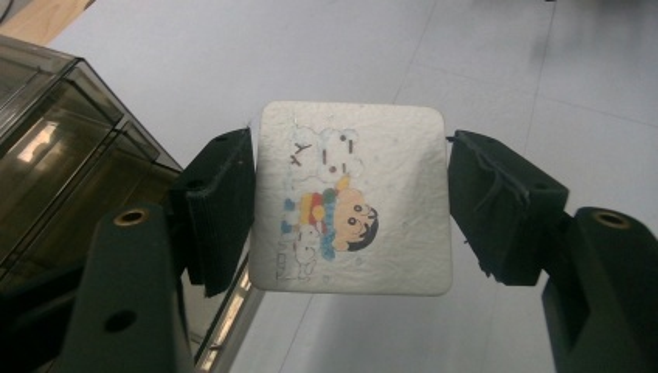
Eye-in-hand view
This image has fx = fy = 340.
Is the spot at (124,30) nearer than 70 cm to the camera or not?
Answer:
yep
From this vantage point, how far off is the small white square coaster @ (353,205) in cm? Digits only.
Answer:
9.3
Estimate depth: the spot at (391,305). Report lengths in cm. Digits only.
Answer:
17.6
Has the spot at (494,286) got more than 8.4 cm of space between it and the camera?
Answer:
yep
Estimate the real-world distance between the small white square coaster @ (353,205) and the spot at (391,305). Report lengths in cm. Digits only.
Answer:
10.4
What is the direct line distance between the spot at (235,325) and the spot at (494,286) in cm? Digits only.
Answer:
13.9
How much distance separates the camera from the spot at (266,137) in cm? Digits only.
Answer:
9.7
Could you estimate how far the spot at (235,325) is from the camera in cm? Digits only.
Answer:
17.6
